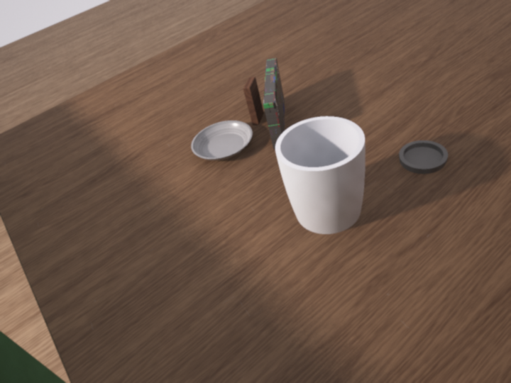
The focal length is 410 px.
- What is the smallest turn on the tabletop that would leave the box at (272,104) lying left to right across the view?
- 87 degrees.
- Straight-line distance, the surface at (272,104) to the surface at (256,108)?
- 91 mm.
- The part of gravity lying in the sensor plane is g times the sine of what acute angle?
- 48 degrees.
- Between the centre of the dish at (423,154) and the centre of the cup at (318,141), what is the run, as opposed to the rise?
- 133 mm.
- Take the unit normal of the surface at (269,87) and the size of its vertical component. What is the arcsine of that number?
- 90 degrees.
